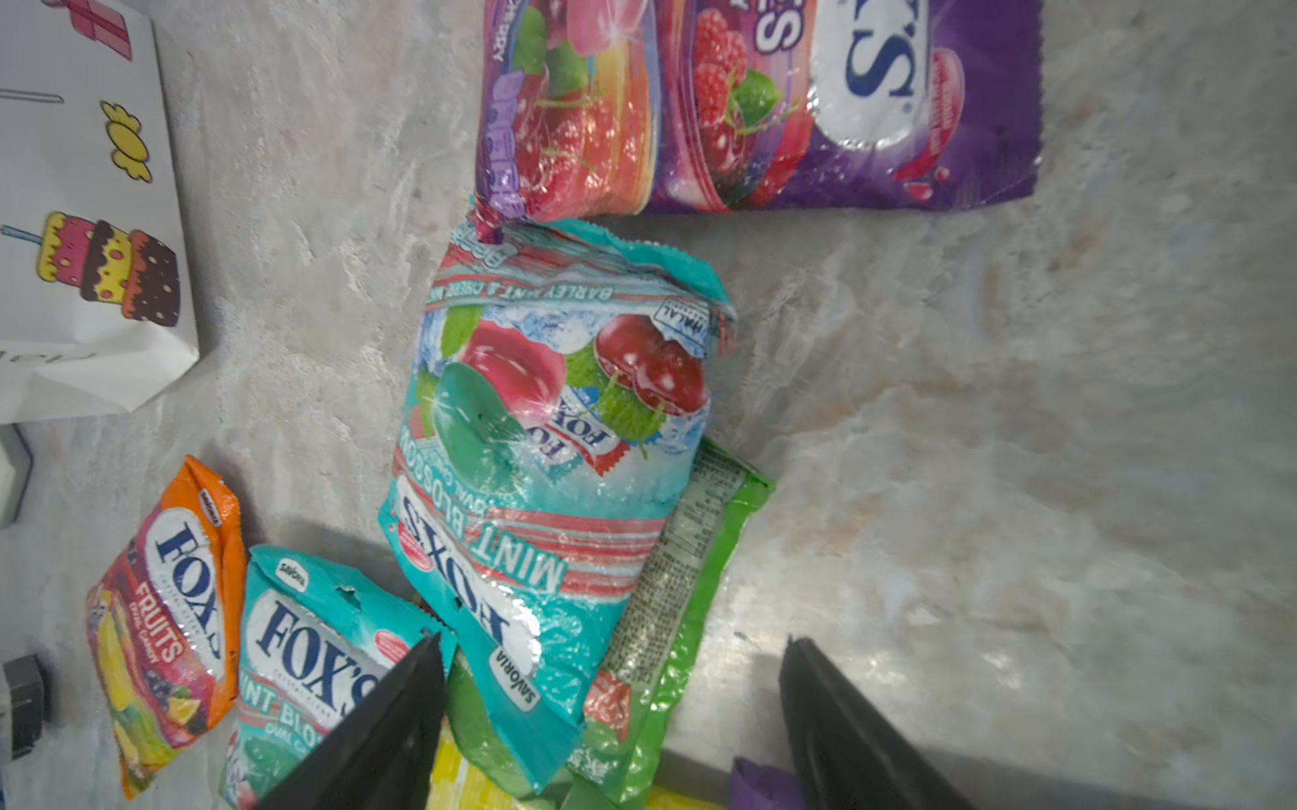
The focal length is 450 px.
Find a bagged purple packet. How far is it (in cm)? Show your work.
Pixel: (655, 105)
Edges: (482, 114), (1040, 114)
Size in pixels = 1040 − 482 = 558 px
True size ≈ 15.8 cm
Distance = focal length × true size ÷ size in pixels = 450 × 15.8 ÷ 558 = 12.7 cm
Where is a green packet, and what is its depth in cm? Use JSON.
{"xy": [646, 667], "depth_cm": 15.8}
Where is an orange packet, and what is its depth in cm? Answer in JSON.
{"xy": [164, 605], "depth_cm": 25.4}
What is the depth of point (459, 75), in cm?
19.8
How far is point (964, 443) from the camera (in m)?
0.134
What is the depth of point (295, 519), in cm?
25.1
